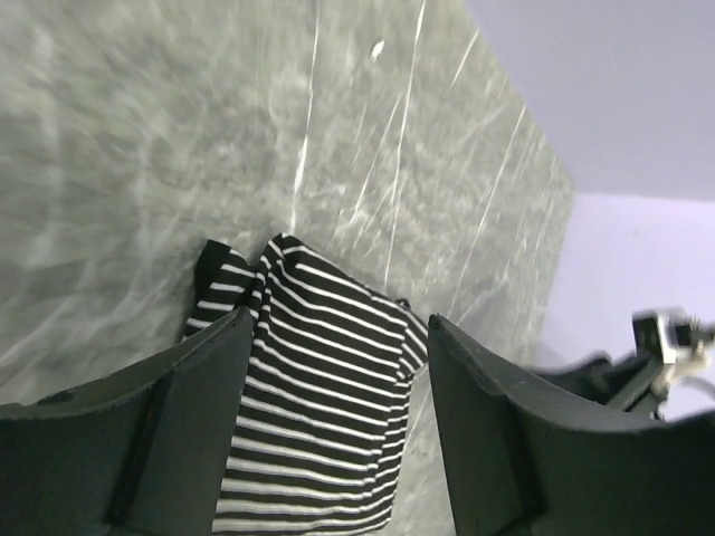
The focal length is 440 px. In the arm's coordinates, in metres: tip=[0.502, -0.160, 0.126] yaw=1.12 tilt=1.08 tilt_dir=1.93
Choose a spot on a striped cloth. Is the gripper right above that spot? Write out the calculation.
Striped cloth: pixel (339, 352)
Spot straight below the gripper: (181, 282)
Offset right in the image ≈ 0.093 m
Offset up in the image ≈ -0.058 m
Image right, in the arm's axes = (cos(yaw), sin(yaw)) = (cos(1.12), sin(1.12)) = (0.436, 0.900)
Image up, in the arm's axes = (-sin(yaw), cos(yaw)) = (-0.900, 0.436)
Move = offset right · image right + offset up · image up = 0.093 · (0.436, 0.900) + (-0.058) · (-0.900, 0.436) = (0.093, 0.058) m
Target = tip + move = (0.502, -0.160) + (0.093, 0.058) = (0.595, -0.102) m
Distance to move = √(0.093² + 0.058²) = 0.110 m
Lined up (within 0.02 m)? 0.110 ≥ 0.02, so no
